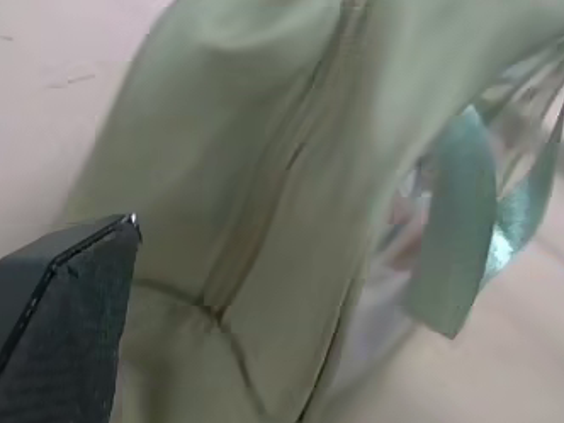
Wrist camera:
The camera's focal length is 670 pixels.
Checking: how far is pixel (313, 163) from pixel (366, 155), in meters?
About 0.013 m

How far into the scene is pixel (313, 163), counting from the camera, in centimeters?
About 15.7 cm

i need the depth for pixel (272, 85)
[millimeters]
About 159 mm

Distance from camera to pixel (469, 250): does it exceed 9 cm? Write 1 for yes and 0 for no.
1

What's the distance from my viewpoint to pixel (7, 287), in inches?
About 2.9 in

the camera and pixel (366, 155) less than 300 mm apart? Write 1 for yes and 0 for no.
1

